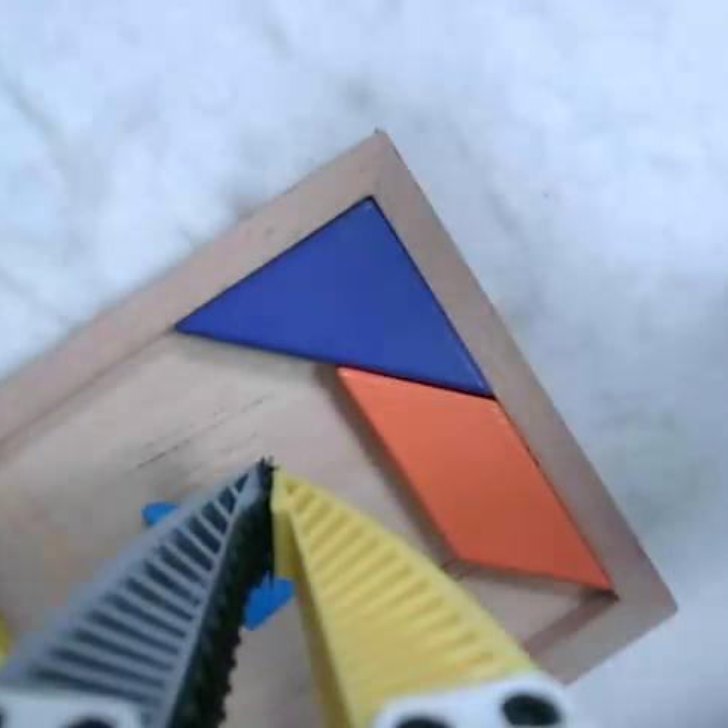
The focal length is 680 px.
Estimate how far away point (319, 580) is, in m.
0.098
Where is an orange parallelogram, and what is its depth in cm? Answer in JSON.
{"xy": [472, 480], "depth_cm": 14.3}
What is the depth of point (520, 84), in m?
0.147
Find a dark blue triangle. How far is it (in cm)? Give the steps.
Position in the image: (332, 296)
Edges: (333, 363), (367, 198)
Size in the image = √((367 - 333)² + (363 - 198)²) = 168 px
True size ≈ 3.4 cm
Distance from the camera = focal length × true size / size in the image = 680 × 3.4 / 168 = 13.8 cm
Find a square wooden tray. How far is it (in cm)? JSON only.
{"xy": [99, 442], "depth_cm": 14.6}
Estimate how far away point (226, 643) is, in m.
0.094
